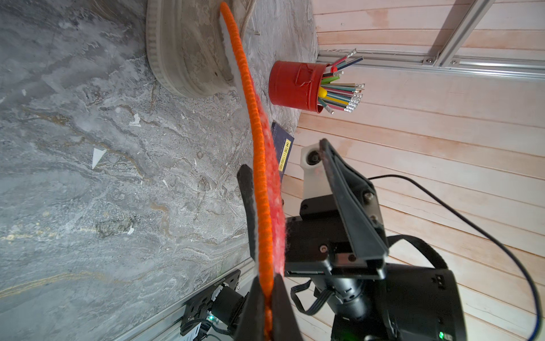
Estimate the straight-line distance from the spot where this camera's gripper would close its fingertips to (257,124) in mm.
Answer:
79

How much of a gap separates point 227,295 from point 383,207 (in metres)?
0.539

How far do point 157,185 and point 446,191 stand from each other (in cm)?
76.1

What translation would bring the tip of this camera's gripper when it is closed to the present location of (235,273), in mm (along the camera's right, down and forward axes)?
(-86, 199, 421)

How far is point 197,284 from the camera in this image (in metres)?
0.383

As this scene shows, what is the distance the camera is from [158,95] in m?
0.217

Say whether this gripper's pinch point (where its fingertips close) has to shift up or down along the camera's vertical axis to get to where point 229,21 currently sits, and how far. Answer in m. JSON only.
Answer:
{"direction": "up", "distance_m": 0.164}

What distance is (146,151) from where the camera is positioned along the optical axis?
22.2cm

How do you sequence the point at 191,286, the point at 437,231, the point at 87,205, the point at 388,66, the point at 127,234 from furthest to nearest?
the point at 388,66 → the point at 437,231 → the point at 191,286 → the point at 127,234 → the point at 87,205

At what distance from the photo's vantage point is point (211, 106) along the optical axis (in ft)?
0.957

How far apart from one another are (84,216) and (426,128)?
2.680ft

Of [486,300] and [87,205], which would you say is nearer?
[87,205]

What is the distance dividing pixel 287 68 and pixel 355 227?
1.190 ft

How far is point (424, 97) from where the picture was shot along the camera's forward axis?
60.7 cm

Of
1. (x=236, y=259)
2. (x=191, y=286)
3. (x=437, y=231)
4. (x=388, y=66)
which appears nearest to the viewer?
(x=191, y=286)

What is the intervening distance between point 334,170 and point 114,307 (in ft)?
0.993

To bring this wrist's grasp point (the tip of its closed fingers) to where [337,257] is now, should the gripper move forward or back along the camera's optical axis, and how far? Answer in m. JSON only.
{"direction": "forward", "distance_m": 0.052}

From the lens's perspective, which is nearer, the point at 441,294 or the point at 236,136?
the point at 441,294

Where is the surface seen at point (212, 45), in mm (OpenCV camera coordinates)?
(-51, -113, 177)

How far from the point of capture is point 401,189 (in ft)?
2.026

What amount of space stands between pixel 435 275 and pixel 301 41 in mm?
542

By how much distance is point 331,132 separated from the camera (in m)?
0.703

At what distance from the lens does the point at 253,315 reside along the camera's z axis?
0.068 meters

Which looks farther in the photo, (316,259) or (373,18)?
(373,18)

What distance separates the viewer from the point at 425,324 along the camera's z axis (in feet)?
0.513

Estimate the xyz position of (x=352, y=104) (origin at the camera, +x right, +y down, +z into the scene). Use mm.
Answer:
(182, -140, 409)

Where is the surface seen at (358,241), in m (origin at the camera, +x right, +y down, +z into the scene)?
(0.063, 0.044, 0.133)
